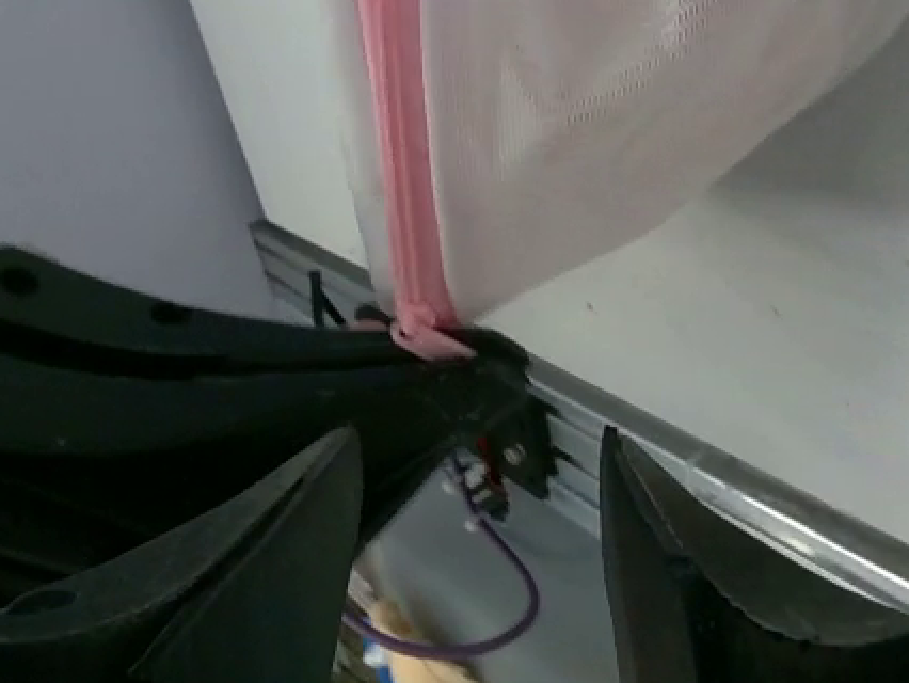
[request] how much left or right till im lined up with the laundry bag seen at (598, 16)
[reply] 20 mm right
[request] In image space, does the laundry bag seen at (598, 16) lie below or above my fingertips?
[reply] above
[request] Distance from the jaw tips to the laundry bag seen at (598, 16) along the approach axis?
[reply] 51 mm
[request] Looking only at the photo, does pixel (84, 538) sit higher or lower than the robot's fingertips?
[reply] lower
